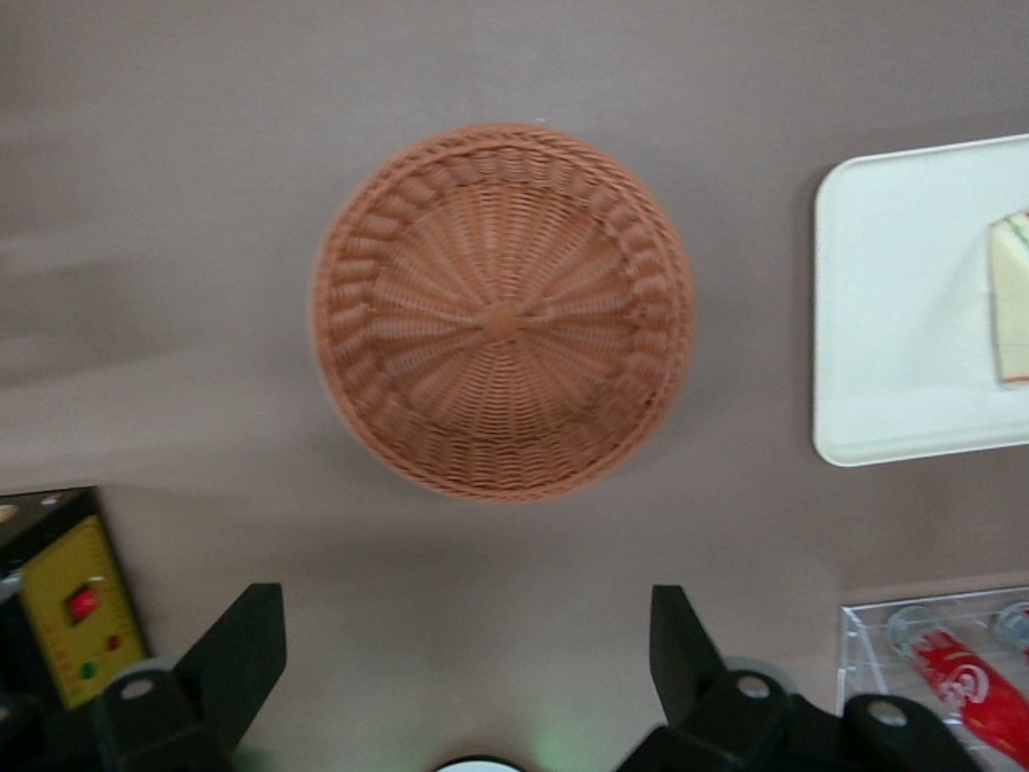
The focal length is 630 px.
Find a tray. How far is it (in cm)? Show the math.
Position in the image: (909, 386)
Edge pixels: (921, 150), (921, 455)
Size in pixels = 455 - 150 = 305 px
Actual size ~ 26.4 cm
Depth = focal length * actual size / size in pixels = 630 * 26.4 / 305 = 54.5 cm
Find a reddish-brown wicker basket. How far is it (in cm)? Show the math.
Position in the image: (502, 296)
Edge pixels: (368, 179), (637, 447)
Size in pixels = sqrt((637 - 368)**2 + (447 - 179)**2) = 380 px
Actual size ~ 28.9 cm
Depth = focal length * actual size / size in pixels = 630 * 28.9 / 380 = 47.9 cm
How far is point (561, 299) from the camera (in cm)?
51.6
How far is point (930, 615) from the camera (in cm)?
60.9
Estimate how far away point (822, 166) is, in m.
0.494
